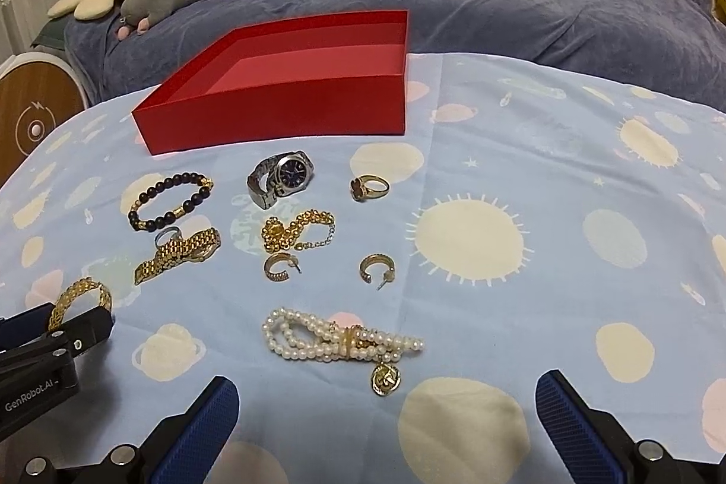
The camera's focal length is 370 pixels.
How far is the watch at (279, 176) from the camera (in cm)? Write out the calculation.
Physical size ≈ 4.5 cm
Endpoints: (249, 193), (310, 160)
Apparent size = √((310 - 249)² + (193 - 160)²) = 69 px
Depth = focal length · physical size / apparent size = 370 · 4.5 / 69 = 24.1 cm
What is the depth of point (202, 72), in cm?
34.4
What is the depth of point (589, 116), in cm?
27.8
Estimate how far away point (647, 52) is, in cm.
60.9
